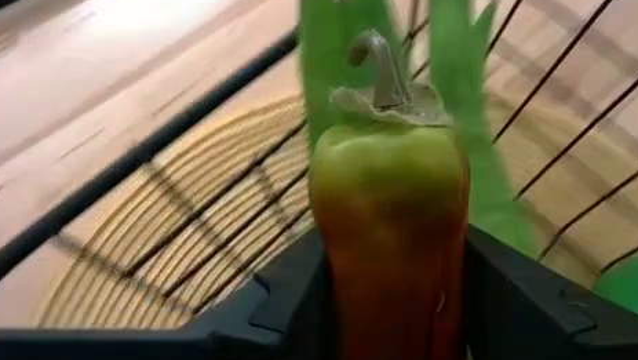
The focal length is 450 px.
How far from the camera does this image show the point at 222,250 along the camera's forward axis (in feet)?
0.76

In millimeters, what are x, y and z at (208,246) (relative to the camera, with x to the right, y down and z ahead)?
(-55, 33, 233)

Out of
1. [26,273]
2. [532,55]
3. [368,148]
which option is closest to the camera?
[368,148]

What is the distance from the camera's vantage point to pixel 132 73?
0.888 ft

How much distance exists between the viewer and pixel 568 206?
0.755ft

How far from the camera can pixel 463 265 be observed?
9.0 centimetres

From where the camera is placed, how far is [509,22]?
27.6 cm

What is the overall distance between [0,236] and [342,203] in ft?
0.76

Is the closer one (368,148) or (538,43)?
(368,148)

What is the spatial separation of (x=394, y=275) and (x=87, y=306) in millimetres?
196

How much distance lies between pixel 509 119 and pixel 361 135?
0.20 meters

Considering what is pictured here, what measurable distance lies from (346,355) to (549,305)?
0.131 feet

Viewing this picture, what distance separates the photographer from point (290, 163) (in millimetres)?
247

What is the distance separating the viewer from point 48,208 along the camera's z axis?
24.5 centimetres

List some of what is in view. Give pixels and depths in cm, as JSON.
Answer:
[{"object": "chili", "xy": [387, 258], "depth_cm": 8.1}]

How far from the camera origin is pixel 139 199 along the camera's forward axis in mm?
244

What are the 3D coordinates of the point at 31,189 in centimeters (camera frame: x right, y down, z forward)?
(-15.0, 0.5, 24.8)
